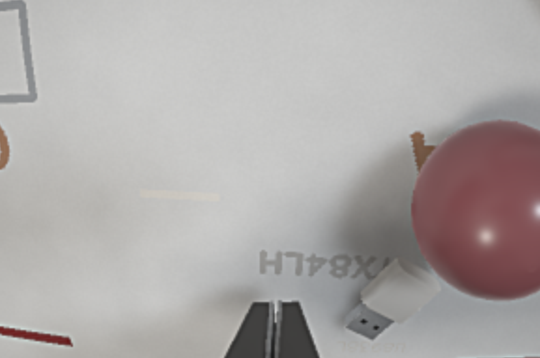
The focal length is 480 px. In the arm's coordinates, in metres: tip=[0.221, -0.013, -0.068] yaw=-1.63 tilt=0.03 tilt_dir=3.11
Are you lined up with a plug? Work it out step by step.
Plug: pixel (391, 299)
Spot straight below the gripper: (280, 279)
Gap right in the image ~ 0.033 m
Gap up in the image ~ -0.003 m
Image right, in the arm's axes = (cos(yaw), sin(yaw)) = (cos(-1.63), sin(-1.63)) = (-0.059, -0.998)
Image up, in the arm's axes = (-sin(yaw), cos(yaw)) = (0.998, -0.059)
Move = gap right * image right + gap up * image up = 0.033 * (-0.059, -0.998) + (-0.003) * (0.998, -0.059) = (-0.005, -0.033) m
Target = tip + move = (0.221, -0.013) + (-0.005, -0.033) = (0.216, -0.046) m
Length of the move = sqrt((-0.005)**2 + (-0.033)**2) = 0.033 m
Lined up (within 0.02 m)? 0.033 >= 0.02, so no
